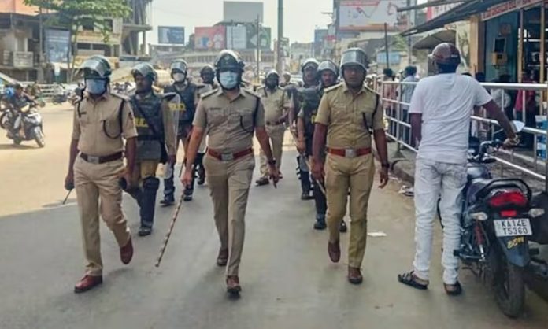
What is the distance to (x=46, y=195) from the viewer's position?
9.58m

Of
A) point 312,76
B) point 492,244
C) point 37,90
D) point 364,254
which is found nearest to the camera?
point 492,244

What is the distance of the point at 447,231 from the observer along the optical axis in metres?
5.04

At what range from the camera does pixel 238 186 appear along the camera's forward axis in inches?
205

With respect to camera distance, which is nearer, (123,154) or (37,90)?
(123,154)

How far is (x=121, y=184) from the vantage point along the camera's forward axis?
540 centimetres

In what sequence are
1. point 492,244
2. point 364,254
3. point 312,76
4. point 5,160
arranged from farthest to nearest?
point 5,160 > point 312,76 > point 364,254 > point 492,244

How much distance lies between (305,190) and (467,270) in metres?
3.66

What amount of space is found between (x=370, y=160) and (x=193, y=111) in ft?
13.8

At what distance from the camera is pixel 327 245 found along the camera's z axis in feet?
20.9

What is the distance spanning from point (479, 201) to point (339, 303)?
46.8 inches

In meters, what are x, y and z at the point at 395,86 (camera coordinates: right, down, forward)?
(2.25, -1.45, 12.89)

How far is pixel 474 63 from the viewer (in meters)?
16.6

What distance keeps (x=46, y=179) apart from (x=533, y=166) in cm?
776

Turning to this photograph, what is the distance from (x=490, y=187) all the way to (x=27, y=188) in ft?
24.7

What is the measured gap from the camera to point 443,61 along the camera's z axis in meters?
4.89

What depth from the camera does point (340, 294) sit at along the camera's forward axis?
16.5ft

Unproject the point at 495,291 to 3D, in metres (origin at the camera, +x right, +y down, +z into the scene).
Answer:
(1.51, 0.86, 4.73)

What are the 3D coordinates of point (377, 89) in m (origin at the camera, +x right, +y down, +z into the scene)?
(2.27, -1.65, 15.30)

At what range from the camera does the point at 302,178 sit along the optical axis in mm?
9039

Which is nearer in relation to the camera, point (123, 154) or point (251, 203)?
point (123, 154)

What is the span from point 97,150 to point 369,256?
250 centimetres

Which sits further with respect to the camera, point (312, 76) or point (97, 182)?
point (312, 76)
